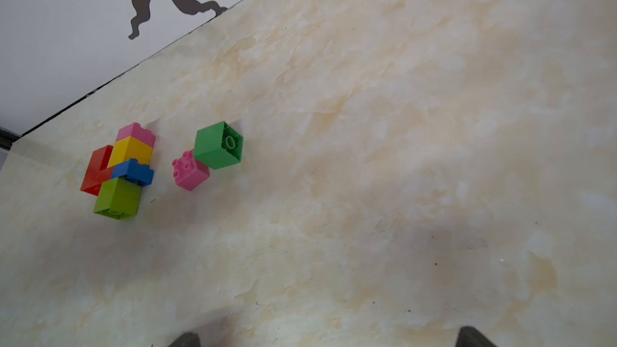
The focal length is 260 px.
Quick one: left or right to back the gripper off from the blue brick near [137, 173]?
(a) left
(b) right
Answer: b
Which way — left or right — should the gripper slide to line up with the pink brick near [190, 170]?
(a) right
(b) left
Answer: b
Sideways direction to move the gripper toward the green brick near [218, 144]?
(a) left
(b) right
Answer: a
